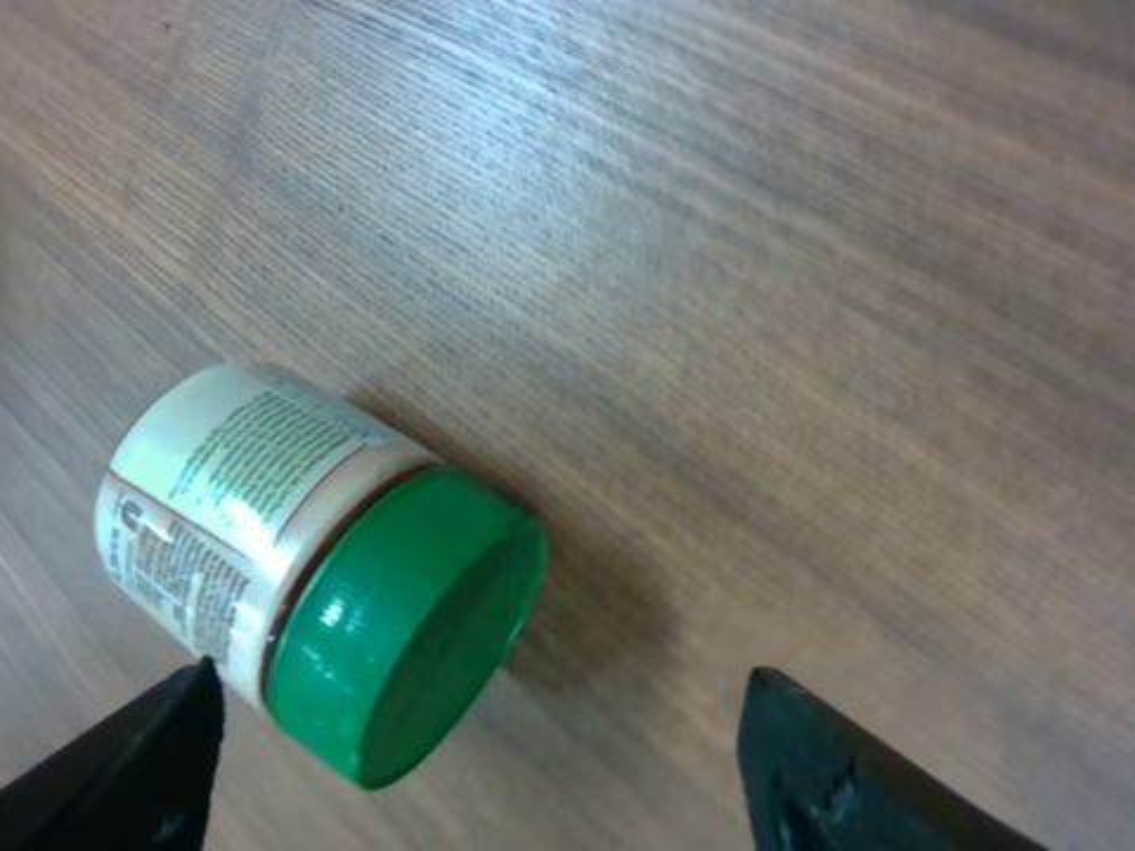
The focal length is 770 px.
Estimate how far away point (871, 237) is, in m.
0.15
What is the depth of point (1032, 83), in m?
0.14
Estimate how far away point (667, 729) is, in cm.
17.4
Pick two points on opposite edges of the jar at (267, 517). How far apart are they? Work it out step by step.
True size: about 9.4 cm
Edges: (140, 420), (484, 682)
Apparent size = sqrt((484 - 140)^2 + (682 - 420)^2) = 432 px
